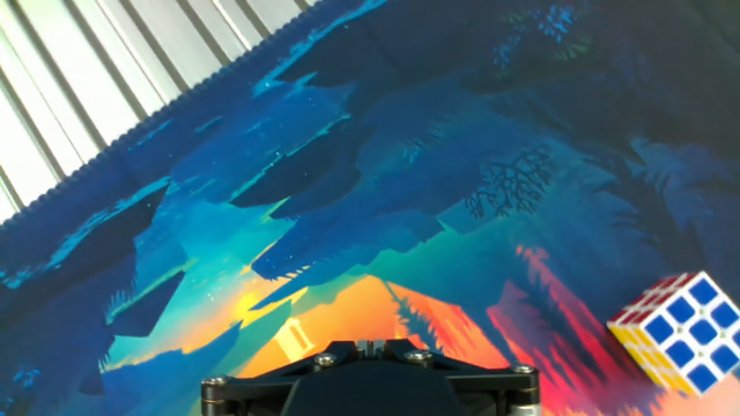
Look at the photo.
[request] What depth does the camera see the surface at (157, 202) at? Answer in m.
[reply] 0.409 m
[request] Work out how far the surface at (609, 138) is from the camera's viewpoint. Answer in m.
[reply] 0.403 m
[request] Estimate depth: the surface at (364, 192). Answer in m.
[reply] 0.404 m
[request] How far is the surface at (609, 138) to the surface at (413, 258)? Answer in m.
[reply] 0.177 m
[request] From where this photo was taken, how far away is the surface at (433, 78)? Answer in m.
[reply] 0.419 m
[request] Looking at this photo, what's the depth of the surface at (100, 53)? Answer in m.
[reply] 0.436 m
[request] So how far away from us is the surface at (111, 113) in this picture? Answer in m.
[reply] 0.425 m
